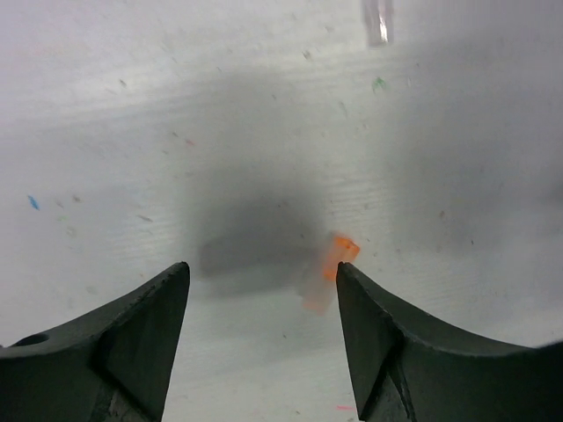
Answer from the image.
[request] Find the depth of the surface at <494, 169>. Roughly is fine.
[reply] From the lens, the surface at <494, 169> is about 16 centimetres away.
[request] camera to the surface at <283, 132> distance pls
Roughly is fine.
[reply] By my estimate, the surface at <283, 132> is 15 centimetres from the camera.
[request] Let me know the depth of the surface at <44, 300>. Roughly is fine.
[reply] Seen from the camera, the surface at <44, 300> lies at a depth of 16 centimetres.
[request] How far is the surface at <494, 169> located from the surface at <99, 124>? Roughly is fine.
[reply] A straight line from the surface at <494, 169> to the surface at <99, 124> would be 18 centimetres long.
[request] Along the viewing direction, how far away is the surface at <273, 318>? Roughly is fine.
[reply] The surface at <273, 318> has a depth from the camera of 18 centimetres.
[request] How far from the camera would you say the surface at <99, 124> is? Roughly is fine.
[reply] By my estimate, the surface at <99, 124> is 14 centimetres from the camera.
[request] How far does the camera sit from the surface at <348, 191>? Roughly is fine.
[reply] The surface at <348, 191> sits 16 centimetres from the camera.
